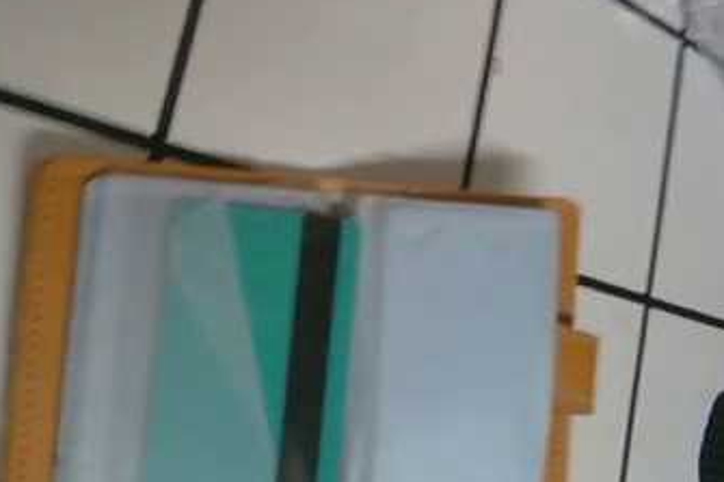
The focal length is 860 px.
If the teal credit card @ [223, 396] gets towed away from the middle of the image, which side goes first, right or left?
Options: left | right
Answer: left
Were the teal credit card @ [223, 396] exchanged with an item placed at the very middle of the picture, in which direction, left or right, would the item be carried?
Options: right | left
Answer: left
